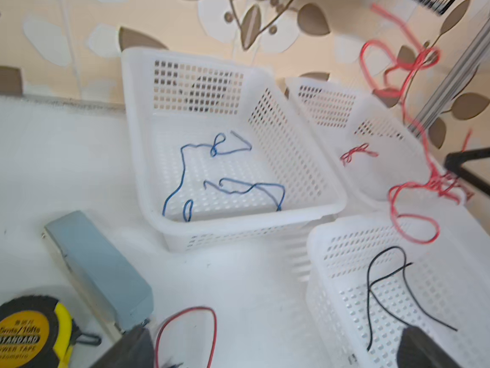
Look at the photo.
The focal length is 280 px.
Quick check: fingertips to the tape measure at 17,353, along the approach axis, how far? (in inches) 3.4 inches
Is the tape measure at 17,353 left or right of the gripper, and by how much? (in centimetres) Left: 20.6 centimetres
